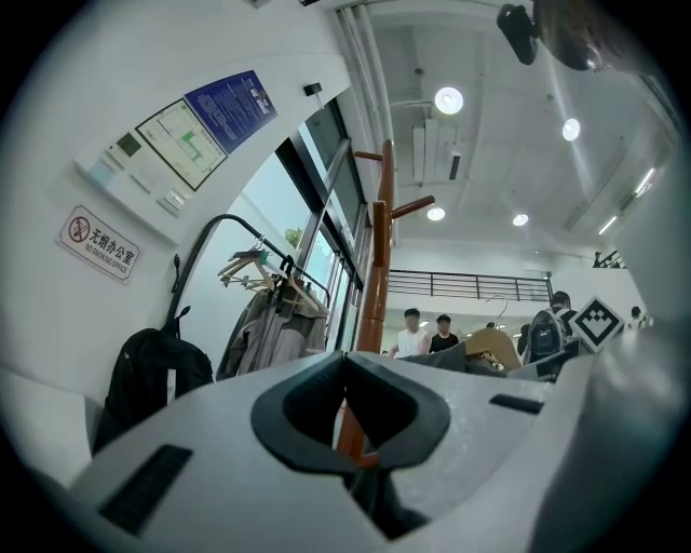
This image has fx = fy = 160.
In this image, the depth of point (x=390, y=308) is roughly 490 cm.
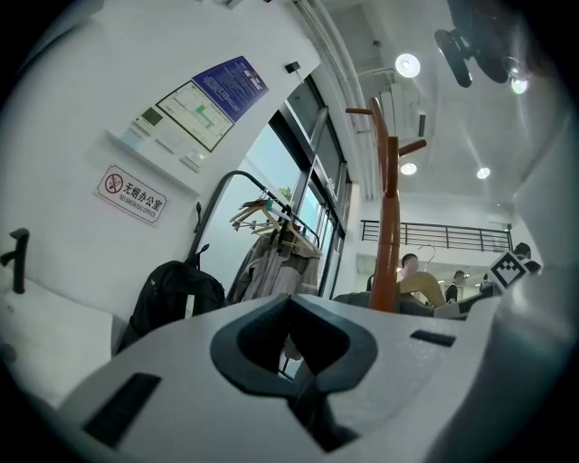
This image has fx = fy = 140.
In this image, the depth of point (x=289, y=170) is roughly 157 cm.
